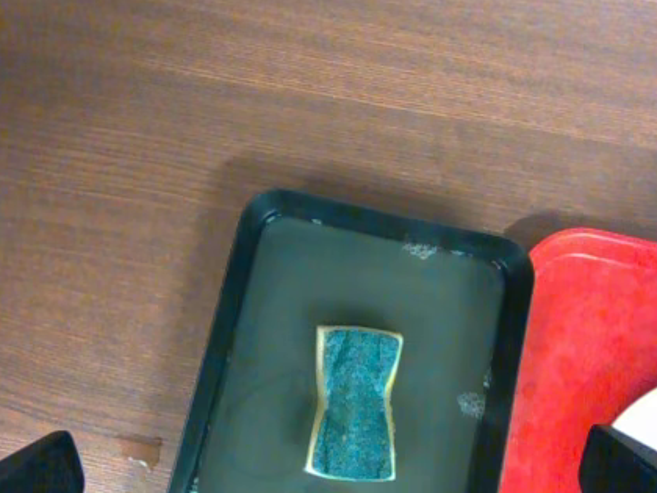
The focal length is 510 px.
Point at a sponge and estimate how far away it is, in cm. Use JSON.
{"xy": [352, 446], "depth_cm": 30.6}
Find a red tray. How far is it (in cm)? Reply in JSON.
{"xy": [654, 313], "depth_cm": 34.9}
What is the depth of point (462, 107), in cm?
38.3
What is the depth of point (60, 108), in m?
0.387
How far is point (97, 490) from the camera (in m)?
0.334
